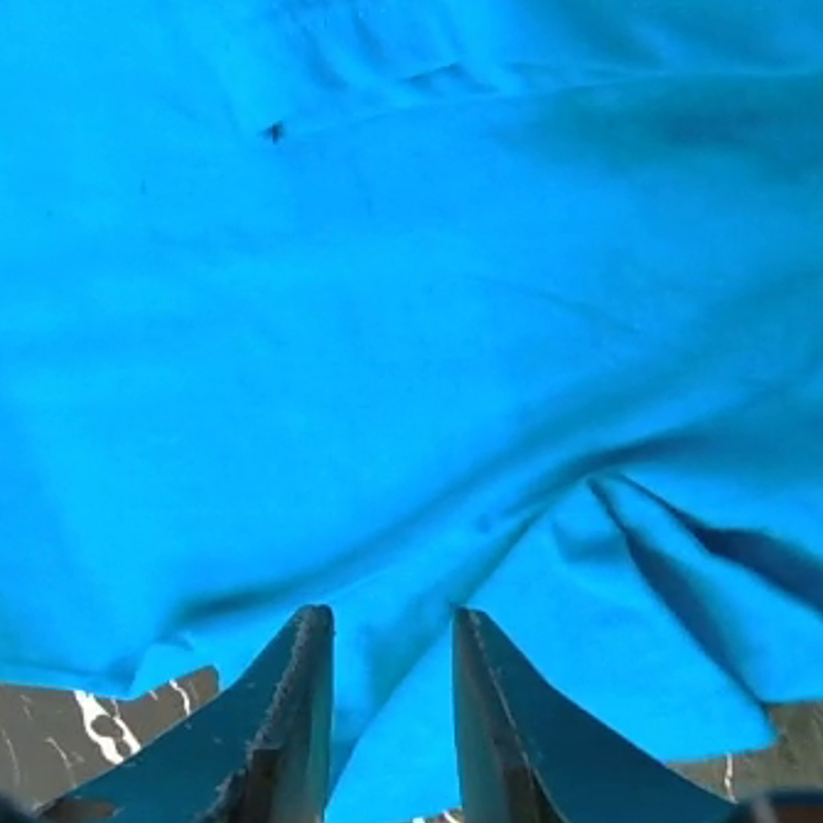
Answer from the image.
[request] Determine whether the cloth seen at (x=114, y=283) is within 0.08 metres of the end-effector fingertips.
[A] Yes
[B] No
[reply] [B] No
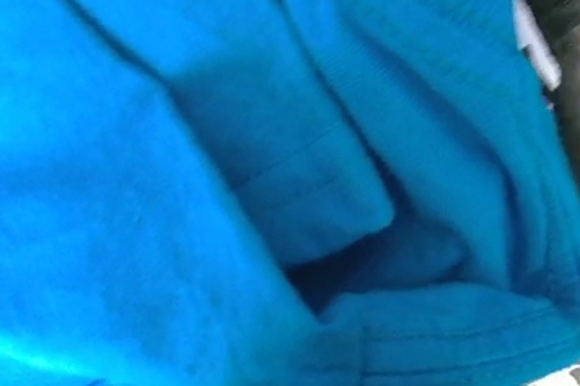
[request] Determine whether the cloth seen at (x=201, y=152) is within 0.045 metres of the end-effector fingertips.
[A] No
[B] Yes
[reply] [A] No
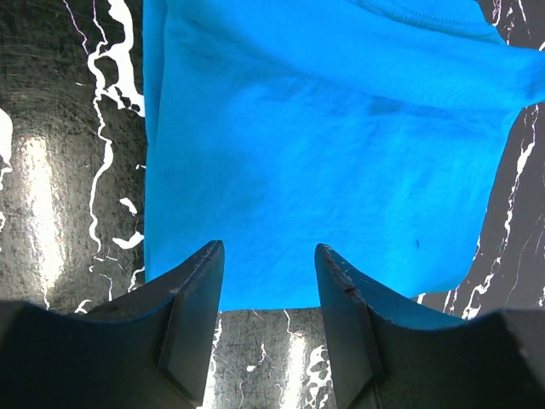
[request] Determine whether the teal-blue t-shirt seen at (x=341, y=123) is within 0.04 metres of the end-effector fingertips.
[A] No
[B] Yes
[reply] [A] No
